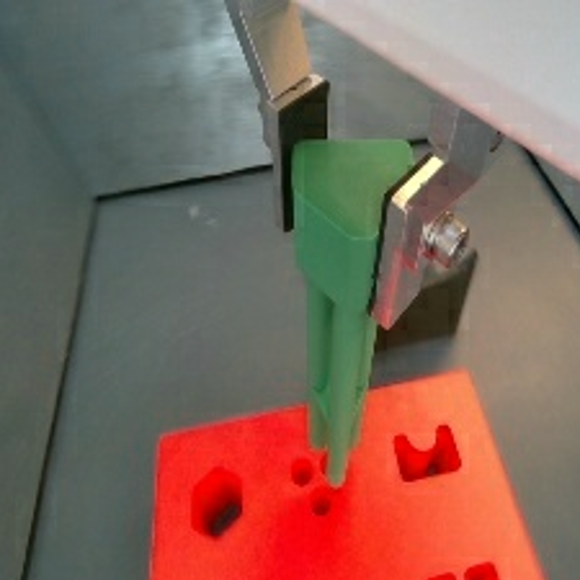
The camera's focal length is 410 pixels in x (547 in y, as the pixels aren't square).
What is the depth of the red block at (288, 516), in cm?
25.9
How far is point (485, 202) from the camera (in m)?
0.47
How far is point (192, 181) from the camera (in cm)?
50.0
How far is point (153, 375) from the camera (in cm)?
36.8
